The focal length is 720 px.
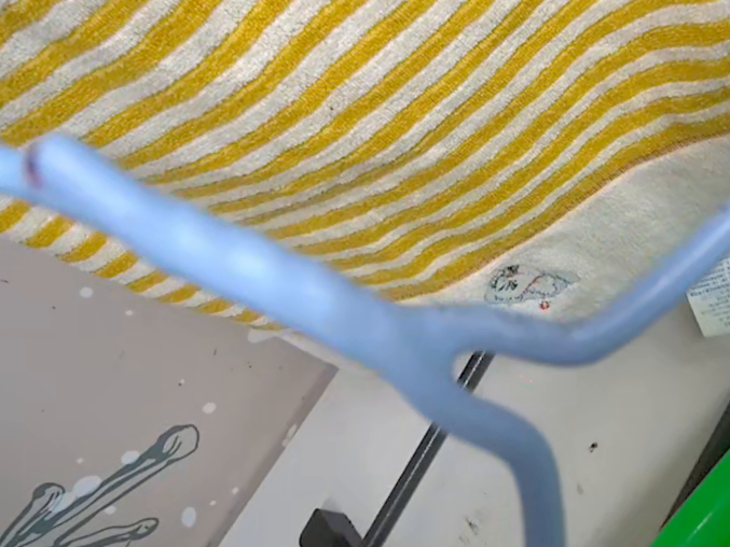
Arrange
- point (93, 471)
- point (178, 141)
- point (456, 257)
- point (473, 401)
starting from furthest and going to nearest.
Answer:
point (93, 471) → point (456, 257) → point (178, 141) → point (473, 401)

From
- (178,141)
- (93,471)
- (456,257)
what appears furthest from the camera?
(93,471)

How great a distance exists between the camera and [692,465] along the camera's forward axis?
369mm

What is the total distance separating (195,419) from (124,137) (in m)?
0.421

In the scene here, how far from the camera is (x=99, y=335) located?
2.066 feet

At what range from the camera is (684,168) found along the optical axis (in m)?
0.302

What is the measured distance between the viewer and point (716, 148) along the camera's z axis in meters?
0.284

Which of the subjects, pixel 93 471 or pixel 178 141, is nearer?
pixel 178 141

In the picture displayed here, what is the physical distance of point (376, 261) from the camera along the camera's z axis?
363 mm

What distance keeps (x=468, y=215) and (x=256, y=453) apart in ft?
1.477

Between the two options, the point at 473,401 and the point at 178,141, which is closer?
the point at 473,401

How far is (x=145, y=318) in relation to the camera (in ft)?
2.085

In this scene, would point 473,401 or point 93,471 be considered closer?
point 473,401

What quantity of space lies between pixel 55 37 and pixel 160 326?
40.2 cm

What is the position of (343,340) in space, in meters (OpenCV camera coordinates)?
(-0.001, 0.005, 0.063)

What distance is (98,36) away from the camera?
0.828 ft

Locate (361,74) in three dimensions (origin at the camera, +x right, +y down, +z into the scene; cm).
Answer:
(0.1, -6.6, 26.2)

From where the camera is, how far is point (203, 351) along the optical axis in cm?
66.4

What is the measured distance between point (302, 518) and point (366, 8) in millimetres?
457

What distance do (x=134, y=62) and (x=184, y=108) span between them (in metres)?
0.023

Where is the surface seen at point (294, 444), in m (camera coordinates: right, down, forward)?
(-0.051, 0.134, 0.663)

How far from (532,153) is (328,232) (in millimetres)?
104

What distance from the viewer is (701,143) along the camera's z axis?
0.287m
